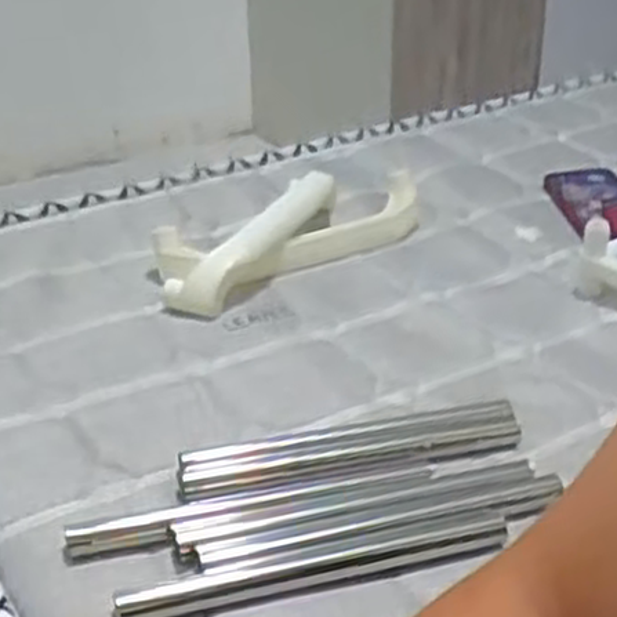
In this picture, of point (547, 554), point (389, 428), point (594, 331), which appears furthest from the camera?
point (594, 331)

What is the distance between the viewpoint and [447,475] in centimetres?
71.8

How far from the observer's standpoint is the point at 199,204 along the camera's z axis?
1191 mm

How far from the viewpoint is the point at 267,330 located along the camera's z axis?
0.927 meters

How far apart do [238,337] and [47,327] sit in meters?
0.166

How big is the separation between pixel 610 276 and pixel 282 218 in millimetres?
309

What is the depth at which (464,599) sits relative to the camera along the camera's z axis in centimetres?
36.7

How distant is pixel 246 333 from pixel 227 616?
34.6 cm

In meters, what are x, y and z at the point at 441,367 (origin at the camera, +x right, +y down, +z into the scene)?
(0.108, 0.049, 0.867)

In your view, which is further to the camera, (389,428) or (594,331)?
(594,331)

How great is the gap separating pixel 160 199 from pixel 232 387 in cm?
39.8

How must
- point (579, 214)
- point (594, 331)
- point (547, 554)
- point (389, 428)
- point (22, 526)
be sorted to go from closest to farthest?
point (547, 554), point (22, 526), point (389, 428), point (594, 331), point (579, 214)

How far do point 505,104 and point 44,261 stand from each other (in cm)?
67.3

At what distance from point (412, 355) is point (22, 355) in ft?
1.070

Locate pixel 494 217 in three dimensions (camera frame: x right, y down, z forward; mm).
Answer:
(197, -96, 1134)

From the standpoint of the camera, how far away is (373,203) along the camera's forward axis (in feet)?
3.864

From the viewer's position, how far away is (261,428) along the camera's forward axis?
0.800 meters

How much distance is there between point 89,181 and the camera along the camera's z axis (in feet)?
8.537

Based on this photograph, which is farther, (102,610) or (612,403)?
(612,403)

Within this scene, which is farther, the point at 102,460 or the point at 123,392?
the point at 123,392

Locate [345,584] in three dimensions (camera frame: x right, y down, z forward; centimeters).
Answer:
(2.3, 16.9, 64.0)

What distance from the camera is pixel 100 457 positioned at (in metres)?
0.756

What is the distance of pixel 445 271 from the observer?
1034mm
